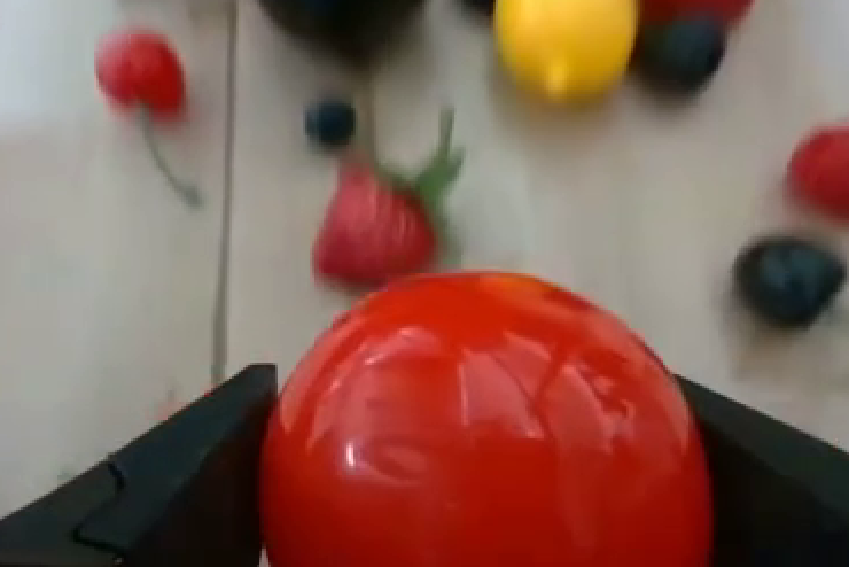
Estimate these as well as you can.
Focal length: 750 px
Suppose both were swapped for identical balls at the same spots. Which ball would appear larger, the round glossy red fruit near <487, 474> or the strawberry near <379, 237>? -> the round glossy red fruit
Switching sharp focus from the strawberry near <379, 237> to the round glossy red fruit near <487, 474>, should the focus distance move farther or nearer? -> nearer
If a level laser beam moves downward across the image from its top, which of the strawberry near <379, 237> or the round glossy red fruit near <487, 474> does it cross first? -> the strawberry
